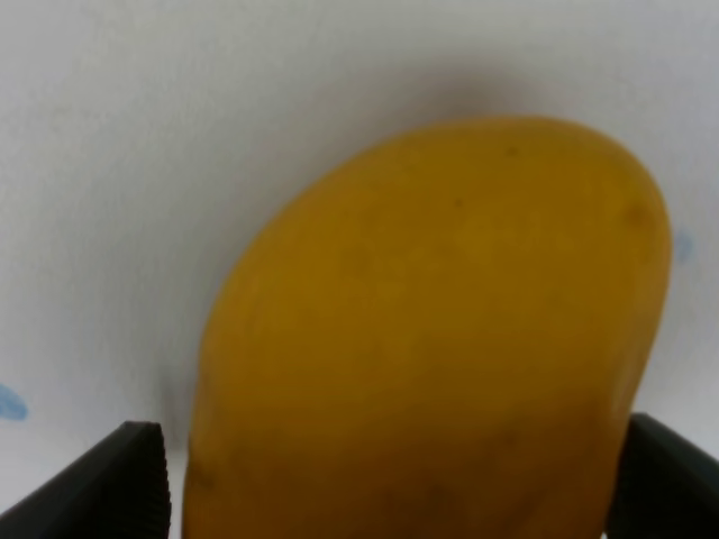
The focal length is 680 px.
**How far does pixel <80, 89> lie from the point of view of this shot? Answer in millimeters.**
~101 mm

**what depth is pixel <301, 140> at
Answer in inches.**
~4.2 in

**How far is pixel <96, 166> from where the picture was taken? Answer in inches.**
~4.2 in

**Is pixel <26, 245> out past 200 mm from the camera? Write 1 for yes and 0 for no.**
0

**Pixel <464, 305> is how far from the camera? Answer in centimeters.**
~8.0 cm

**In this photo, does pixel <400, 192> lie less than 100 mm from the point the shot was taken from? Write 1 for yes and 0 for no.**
1

